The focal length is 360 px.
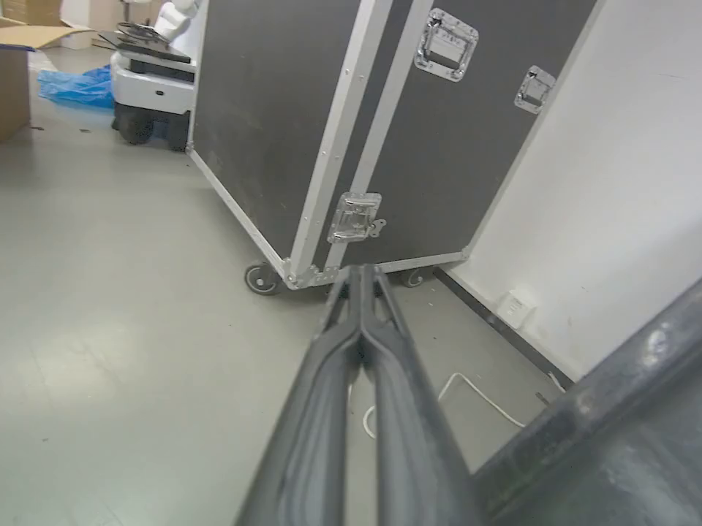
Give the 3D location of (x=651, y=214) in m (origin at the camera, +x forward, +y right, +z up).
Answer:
(0.860, 0.769, 0.124)

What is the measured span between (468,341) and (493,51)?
0.824 metres

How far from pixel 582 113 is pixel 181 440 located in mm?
1257

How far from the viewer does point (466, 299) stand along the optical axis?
1.336 m

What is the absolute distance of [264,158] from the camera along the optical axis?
877 millimetres

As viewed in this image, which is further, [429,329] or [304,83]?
[429,329]

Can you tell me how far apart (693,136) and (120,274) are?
1.493 metres

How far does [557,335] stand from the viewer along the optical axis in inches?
43.14

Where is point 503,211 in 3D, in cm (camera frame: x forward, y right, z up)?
(120.1, 52.2, 17.5)

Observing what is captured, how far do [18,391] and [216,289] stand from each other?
0.480 meters

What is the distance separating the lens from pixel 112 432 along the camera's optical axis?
633 millimetres

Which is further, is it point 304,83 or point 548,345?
point 548,345

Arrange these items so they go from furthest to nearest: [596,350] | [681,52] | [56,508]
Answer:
[596,350], [681,52], [56,508]

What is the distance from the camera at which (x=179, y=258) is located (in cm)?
112.4

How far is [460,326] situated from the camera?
47.18 inches

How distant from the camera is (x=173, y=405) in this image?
708 mm

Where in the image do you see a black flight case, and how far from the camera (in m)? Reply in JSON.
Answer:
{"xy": [338, 110], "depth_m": 0.649}

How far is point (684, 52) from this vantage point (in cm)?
76.4
